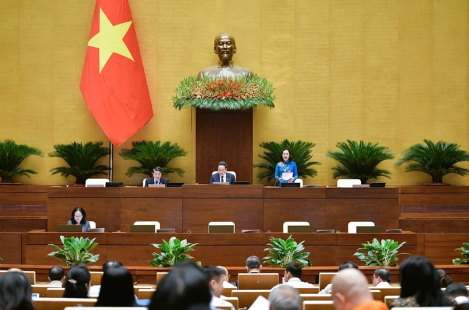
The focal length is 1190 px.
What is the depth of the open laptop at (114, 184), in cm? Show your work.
Opposite edges: (105, 184), (123, 184)
True size ≈ 29.4 cm
Size in the image = 123 − 105 = 18 px
Distance from the camera = focal length × true size ÷ size in the image = 1190 × 29.4 ÷ 18 = 1943.7 cm
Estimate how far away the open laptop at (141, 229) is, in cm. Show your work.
Opposite edges: (130, 228), (155, 228)
True size ≈ 37.0 cm
Size in the image = 155 − 130 = 25 px
Distance from the camera = focal length × true size ÷ size in the image = 1190 × 37.0 ÷ 25 = 1761.2 cm
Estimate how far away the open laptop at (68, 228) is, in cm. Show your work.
Opposite edges: (57, 228), (82, 228)
True size ≈ 37.0 cm
Size in the image = 82 − 57 = 25 px
Distance from the camera = focal length × true size ÷ size in the image = 1190 × 37.0 ÷ 25 = 1761.2 cm
